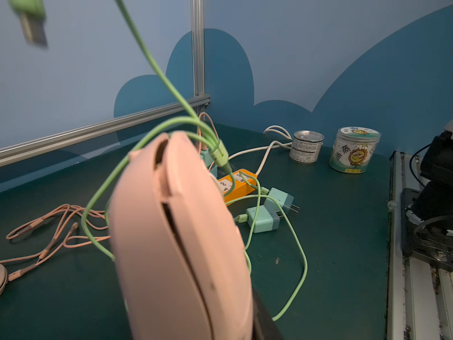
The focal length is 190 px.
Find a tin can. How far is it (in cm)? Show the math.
Position in the image: (308, 139)
Edges: (303, 163), (309, 131)
Apparent span = √((309 − 303)² + (163 − 131)²) = 33 px
True span ≈ 8.3 cm
Depth = focal length × true span ÷ apparent span = 190 × 8.3 ÷ 33 = 47.8 cm
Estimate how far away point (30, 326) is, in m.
0.217
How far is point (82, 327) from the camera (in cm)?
21.5
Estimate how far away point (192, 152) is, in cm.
7.0
